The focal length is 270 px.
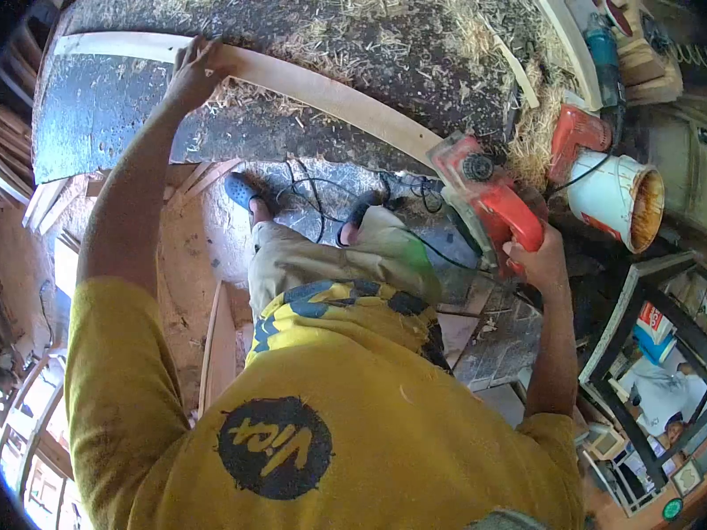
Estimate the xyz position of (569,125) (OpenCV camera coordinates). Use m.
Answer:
(0.415, -0.274, 0.347)

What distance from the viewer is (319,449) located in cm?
14.3

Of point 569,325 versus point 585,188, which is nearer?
point 569,325

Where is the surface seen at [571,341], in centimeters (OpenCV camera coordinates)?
(31.6, 11.2, 28.7)

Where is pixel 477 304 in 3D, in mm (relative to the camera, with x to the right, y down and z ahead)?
(759, 241, 1531)

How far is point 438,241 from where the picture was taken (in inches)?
49.27

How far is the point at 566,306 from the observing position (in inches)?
11.37

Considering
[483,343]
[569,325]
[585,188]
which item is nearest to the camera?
[569,325]

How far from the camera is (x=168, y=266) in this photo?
1265mm

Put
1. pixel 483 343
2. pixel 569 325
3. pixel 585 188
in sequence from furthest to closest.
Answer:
pixel 483 343 → pixel 585 188 → pixel 569 325

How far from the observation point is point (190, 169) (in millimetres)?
1044

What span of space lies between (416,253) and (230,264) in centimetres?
102.2

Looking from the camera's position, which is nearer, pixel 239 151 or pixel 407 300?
pixel 239 151

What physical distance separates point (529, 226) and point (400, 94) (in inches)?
11.23

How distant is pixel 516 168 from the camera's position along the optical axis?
423mm

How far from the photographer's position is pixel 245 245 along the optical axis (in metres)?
1.241

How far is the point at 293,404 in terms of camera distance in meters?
0.171

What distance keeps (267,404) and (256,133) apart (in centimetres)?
40.3

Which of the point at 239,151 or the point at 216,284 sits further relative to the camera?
the point at 216,284

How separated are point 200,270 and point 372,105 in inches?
50.99

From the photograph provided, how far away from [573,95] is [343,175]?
36.74 inches

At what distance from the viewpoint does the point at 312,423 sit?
0.160 meters

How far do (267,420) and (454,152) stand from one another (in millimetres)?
397
